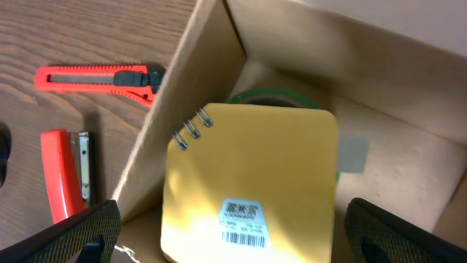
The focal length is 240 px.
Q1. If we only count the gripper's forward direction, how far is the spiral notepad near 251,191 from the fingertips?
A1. 16 millimeters.

